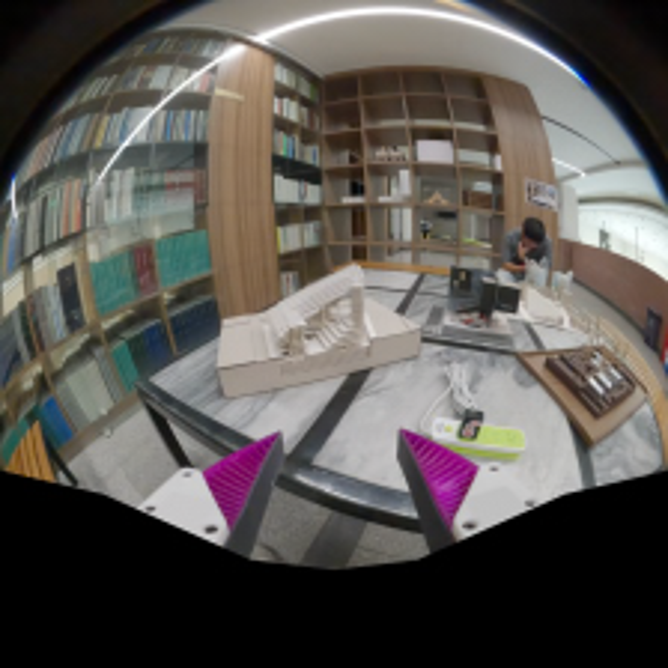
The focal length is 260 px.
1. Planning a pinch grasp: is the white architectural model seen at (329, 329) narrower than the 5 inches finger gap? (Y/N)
N
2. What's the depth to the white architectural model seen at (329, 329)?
26.9 inches
